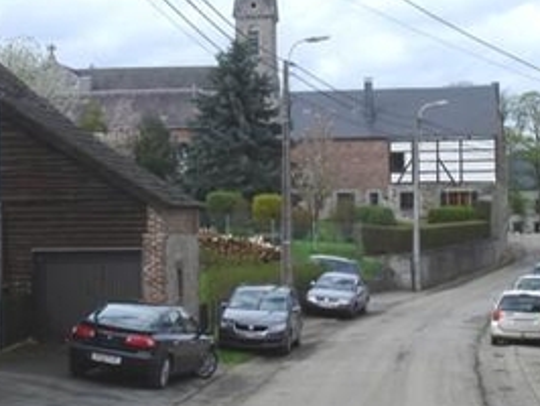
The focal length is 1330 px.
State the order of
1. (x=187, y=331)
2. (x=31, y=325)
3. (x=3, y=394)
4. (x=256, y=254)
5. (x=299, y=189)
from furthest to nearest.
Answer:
(x=299, y=189), (x=256, y=254), (x=31, y=325), (x=187, y=331), (x=3, y=394)

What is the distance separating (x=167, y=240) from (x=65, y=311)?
9.39ft

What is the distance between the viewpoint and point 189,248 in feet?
112

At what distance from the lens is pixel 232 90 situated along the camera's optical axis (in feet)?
211

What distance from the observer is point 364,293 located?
48.4 m

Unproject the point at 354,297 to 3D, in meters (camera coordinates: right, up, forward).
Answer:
(2.94, -3.29, 46.32)

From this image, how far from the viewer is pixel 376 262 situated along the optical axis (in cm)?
5964

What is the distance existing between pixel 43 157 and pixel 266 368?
721 centimetres

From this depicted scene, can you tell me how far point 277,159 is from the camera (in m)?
65.2

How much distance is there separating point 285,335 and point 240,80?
3281 cm

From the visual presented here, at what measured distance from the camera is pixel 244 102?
6434 cm

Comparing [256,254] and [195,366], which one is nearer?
[195,366]

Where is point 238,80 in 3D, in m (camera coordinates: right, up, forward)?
(-1.51, 5.94, 64.56)

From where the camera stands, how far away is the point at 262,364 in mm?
30907

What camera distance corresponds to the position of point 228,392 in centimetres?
2490

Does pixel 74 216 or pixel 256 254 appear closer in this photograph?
pixel 74 216

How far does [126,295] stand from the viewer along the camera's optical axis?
102 feet

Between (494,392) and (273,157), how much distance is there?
40.6m

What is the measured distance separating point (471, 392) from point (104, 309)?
23.2 feet

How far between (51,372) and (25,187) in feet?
27.2

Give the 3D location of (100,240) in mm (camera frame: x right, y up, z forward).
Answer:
(-3932, -874, 31086)

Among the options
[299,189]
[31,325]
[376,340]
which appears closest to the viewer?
[31,325]

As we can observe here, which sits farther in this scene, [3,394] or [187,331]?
[187,331]
